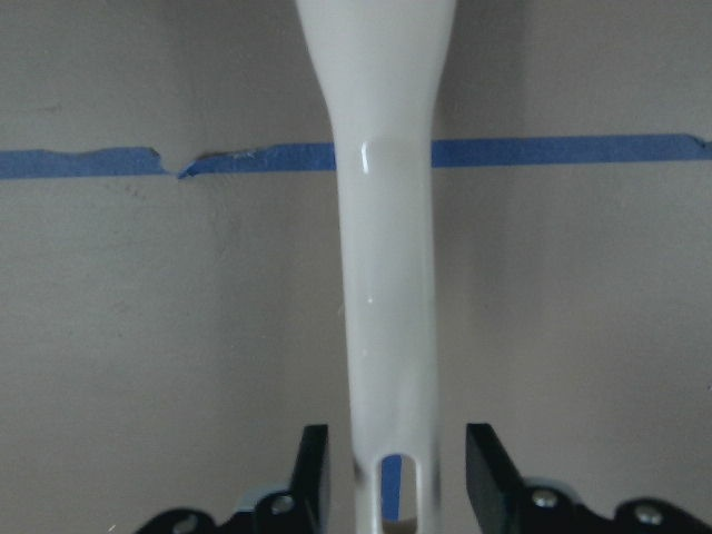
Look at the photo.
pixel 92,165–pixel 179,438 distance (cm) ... 13.3
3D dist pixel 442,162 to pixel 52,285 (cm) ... 15.6
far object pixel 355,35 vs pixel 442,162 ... pixel 442,162
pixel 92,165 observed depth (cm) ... 17.9
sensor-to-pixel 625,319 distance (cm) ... 22.0
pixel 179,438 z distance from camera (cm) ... 24.3
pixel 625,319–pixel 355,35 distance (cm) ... 17.1
